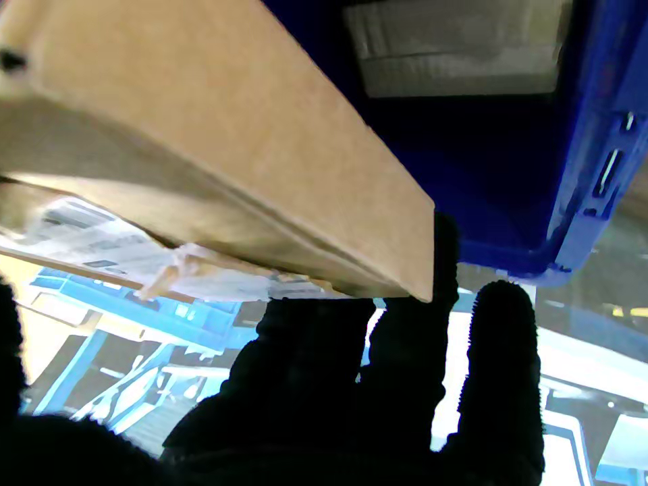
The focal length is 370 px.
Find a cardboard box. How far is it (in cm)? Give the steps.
Pixel: (441, 48)
Edge pixels: (355, 48), (561, 48)
Apparent size = 561 - 355 = 206 px
Actual size ≈ 12.2 cm
Distance from the camera = focal length × actual size / apparent size = 370 × 12.2 / 206 = 21.9 cm
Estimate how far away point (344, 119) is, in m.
0.08
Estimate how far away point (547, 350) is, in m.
0.35
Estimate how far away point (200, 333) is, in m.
0.33
